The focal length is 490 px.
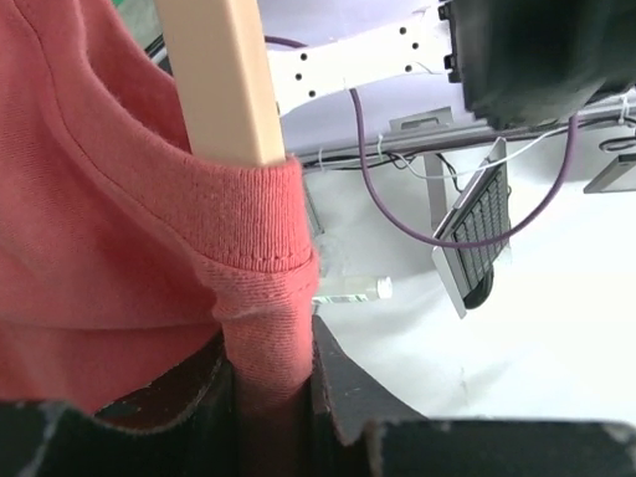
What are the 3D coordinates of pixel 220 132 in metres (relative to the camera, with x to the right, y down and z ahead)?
(-0.019, -0.020, 0.094)

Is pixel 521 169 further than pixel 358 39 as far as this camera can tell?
Yes

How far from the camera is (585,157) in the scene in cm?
87.3

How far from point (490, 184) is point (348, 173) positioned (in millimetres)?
389

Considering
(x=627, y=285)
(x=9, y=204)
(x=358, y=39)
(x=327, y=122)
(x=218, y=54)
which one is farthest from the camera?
(x=627, y=285)

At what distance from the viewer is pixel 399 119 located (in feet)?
2.790

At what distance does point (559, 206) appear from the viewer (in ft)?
3.320

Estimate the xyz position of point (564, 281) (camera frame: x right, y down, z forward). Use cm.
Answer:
(57.4, 10.1, 114.3)

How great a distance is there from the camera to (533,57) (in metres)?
0.120

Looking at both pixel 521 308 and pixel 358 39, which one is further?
pixel 521 308

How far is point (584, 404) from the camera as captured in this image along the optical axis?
143.4cm

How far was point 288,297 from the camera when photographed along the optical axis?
97 millimetres

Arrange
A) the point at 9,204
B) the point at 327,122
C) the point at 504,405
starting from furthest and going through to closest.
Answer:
1. the point at 504,405
2. the point at 327,122
3. the point at 9,204

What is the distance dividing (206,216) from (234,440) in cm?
4.3

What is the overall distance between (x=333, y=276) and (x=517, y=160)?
16.61 inches

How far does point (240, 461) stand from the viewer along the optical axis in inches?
3.81

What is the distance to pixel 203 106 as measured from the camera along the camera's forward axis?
0.093 meters

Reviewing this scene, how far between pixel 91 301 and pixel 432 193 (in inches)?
31.39

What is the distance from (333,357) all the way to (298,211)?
0.032m

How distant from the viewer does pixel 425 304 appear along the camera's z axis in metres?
1.274

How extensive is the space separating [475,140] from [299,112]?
0.962 ft

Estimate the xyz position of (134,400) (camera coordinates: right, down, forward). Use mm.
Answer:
(-30, 27, 77)

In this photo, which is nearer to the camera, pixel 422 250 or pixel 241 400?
pixel 241 400
